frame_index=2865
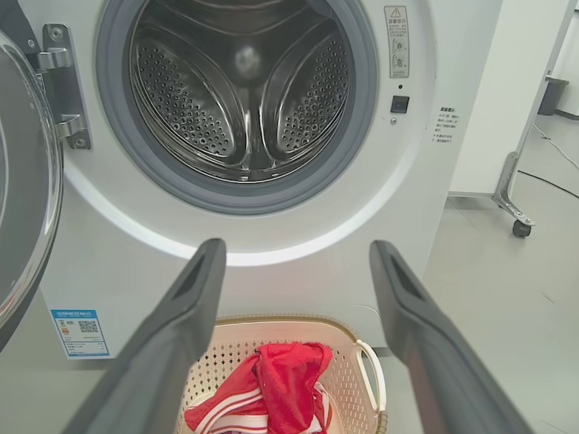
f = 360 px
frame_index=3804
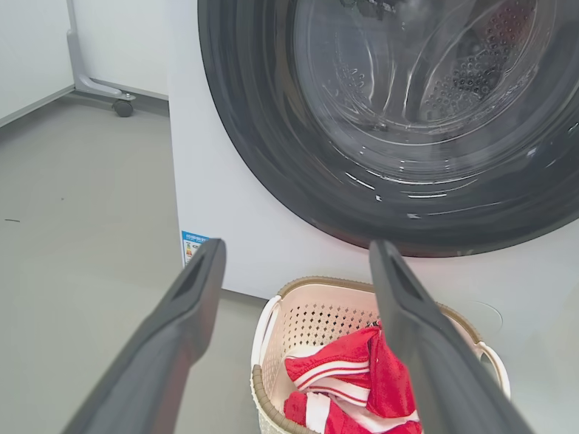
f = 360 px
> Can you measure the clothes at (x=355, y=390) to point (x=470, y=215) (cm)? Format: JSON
{"result_cm": 24.7}
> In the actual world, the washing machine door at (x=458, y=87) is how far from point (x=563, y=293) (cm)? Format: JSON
{"result_cm": 32.8}
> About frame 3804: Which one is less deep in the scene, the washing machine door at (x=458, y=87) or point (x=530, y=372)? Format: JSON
{"result": "washing machine door at (x=458, y=87)"}
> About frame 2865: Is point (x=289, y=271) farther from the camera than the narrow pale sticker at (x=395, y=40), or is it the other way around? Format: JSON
{"result": "point (x=289, y=271)"}
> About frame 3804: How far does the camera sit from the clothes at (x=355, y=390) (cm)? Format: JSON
{"result_cm": 42.7}
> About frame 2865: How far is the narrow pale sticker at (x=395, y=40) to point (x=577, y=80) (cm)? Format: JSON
{"result_cm": 329.2}
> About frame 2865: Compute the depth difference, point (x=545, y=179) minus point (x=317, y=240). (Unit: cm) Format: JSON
{"result_cm": 104.4}
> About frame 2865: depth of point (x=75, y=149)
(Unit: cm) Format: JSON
{"result_cm": 43.6}
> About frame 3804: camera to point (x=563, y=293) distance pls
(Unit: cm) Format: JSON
{"result_cm": 47.6}
